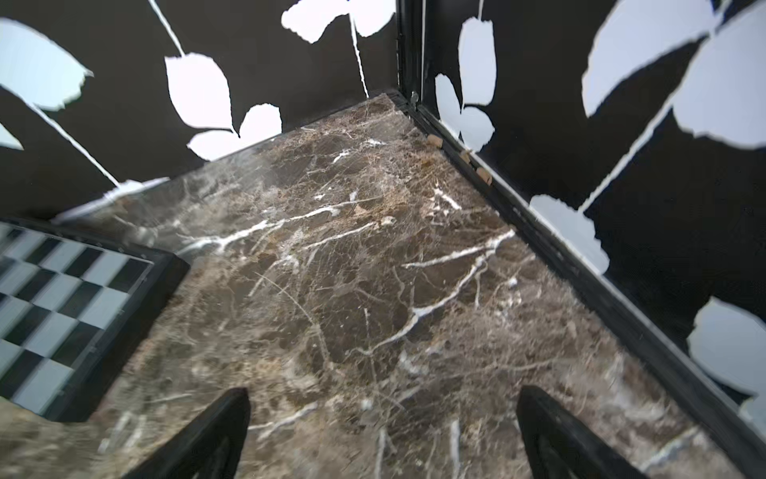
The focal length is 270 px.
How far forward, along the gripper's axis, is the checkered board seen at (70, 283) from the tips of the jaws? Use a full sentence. The axial distance from the jaws to the checkered board seen at (70, 283) is 6.2 inches.
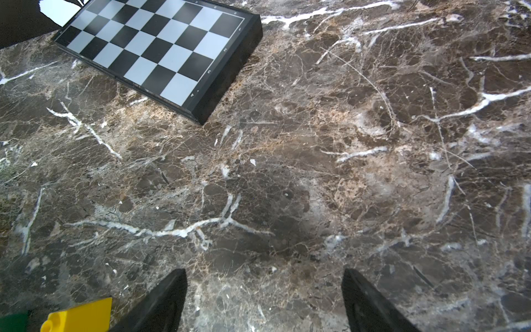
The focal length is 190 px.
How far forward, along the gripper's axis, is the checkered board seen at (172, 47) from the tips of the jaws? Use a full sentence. The axial distance from the jaws to the checkered board seen at (172, 47) is 8.0 inches.
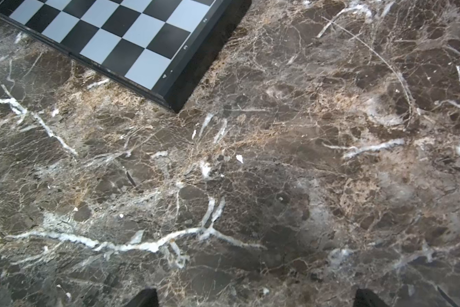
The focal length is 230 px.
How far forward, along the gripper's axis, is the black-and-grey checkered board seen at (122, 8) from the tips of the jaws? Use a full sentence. The axial distance from the jaws to the black-and-grey checkered board seen at (122, 8) is 8.5 inches.
